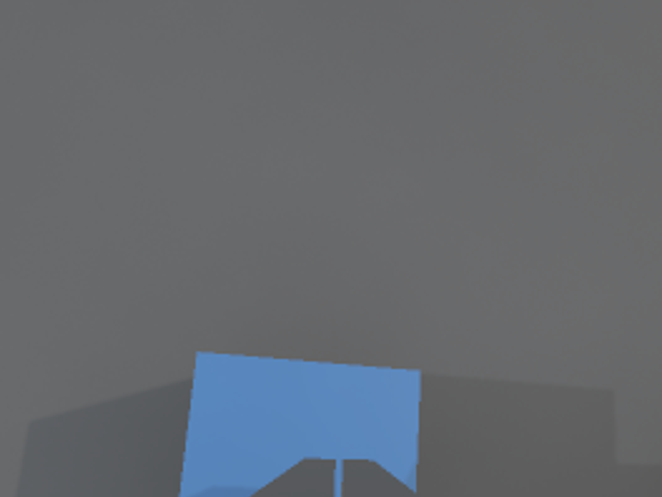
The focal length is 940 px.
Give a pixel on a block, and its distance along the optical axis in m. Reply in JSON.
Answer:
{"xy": [284, 427], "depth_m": 0.141}

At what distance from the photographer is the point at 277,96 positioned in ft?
0.61

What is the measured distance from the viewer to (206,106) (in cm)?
18.6

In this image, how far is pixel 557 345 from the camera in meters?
0.18

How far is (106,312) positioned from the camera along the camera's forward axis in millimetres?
175

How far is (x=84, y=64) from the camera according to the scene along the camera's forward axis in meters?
0.19

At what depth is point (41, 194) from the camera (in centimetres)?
17.9

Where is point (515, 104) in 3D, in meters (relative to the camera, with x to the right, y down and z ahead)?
(0.038, -0.030, 0.192)

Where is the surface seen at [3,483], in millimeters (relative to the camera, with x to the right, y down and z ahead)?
(-56, 40, 168)

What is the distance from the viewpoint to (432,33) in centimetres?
19.4

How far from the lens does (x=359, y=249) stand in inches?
7.17
